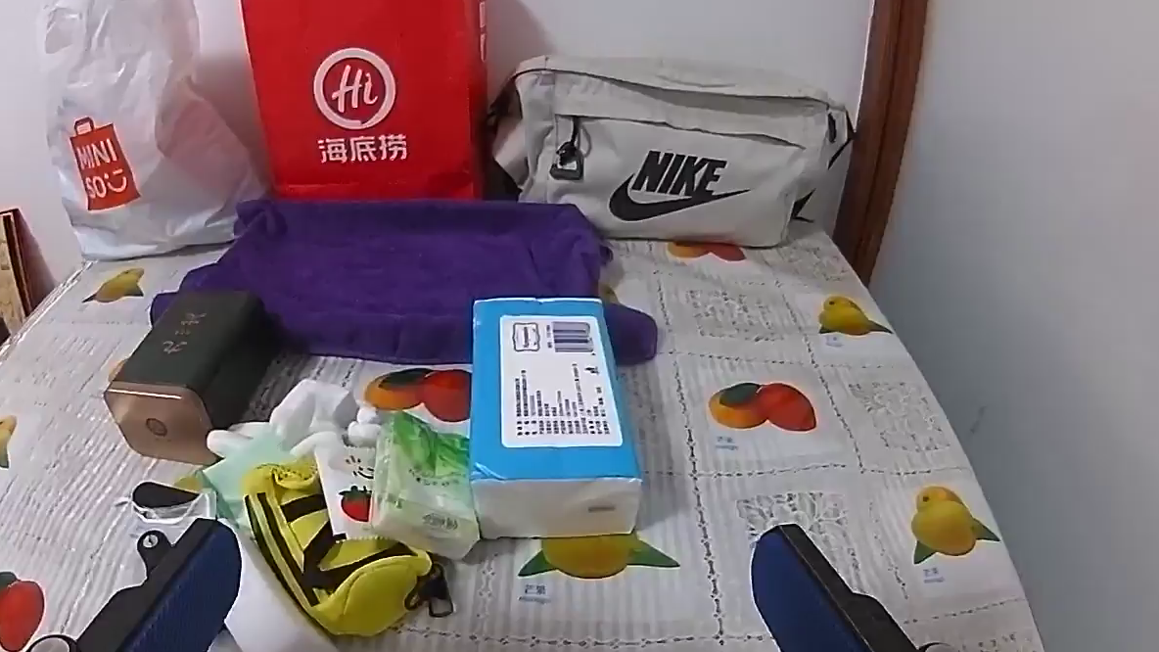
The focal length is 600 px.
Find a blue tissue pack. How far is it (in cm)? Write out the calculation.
Position in the image: (552, 448)
Edge pixels: (471, 417), (627, 417)
Size in pixels = 627 - 471 = 156 px
True size ≈ 8.6 cm
Depth = focal length · true size / size in pixels = 600 · 8.6 / 156 = 33.1 cm
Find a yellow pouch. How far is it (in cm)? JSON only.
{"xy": [350, 585], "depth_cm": 26.4}
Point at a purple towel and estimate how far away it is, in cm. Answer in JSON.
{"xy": [389, 281], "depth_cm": 53.8}
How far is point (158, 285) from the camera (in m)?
0.555
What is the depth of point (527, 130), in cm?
58.3
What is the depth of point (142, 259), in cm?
60.2
